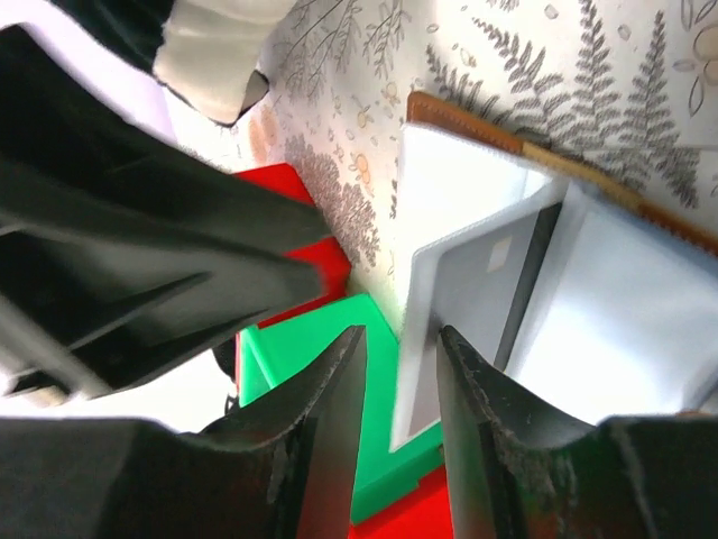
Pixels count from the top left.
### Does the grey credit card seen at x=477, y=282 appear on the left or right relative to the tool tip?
Right.

